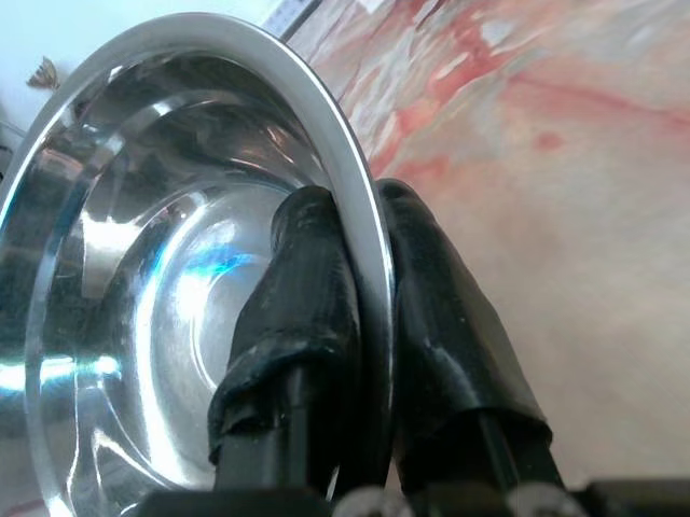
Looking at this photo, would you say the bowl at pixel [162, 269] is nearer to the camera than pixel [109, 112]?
No.

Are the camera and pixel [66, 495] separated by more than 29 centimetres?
No.

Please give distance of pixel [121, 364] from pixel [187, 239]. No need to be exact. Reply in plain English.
In the real scene, pixel [121, 364] and pixel [187, 239] are separated by 5 centimetres, point to point.

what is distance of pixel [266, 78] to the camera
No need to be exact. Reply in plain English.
Relative to the camera, pixel [266, 78] sits at a depth of 8 centimetres.

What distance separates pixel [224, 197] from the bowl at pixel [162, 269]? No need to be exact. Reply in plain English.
The bowl at pixel [162, 269] lies at a distance from pixel [224, 197] of about 4 centimetres.

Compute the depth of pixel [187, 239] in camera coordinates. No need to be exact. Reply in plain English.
Pixel [187, 239] sits 15 centimetres from the camera.

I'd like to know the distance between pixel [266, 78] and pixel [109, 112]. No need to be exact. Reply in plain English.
As the crow flies, pixel [266, 78] to pixel [109, 112] is 7 centimetres.

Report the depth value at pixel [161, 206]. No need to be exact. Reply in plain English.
The camera's distance to pixel [161, 206] comes out to 15 centimetres.

